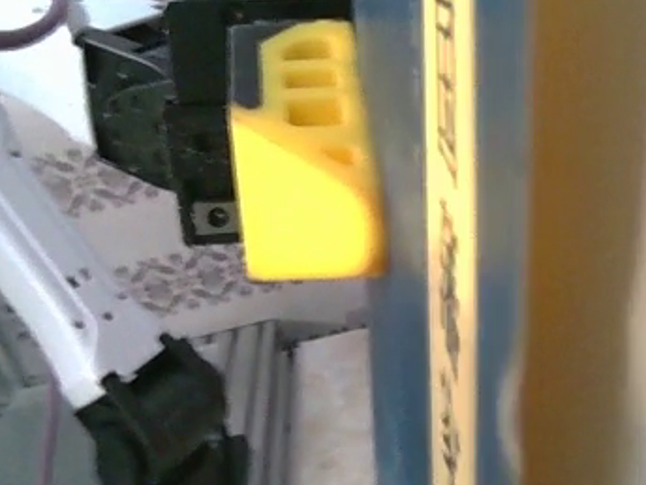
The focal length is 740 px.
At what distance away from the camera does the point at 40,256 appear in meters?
0.461

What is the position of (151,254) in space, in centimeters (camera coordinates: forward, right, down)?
(80.4, -18.1, 1.4)

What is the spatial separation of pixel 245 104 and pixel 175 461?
382mm

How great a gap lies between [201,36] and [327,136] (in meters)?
0.064

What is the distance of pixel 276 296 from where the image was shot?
82.6 cm

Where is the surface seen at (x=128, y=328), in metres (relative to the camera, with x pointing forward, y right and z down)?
(0.476, -0.122, 0.054)

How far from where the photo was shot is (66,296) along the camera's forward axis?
461 mm

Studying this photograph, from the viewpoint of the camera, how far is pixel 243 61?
155mm

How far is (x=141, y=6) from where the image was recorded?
0.351m

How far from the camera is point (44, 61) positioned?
1.113ft

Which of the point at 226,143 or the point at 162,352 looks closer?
the point at 226,143

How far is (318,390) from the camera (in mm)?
680

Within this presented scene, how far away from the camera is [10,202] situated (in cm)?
46.1

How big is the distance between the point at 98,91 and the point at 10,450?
527 millimetres

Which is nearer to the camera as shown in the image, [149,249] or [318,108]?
[318,108]

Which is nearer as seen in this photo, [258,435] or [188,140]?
[188,140]

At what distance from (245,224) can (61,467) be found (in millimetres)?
618

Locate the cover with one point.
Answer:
(421, 382)
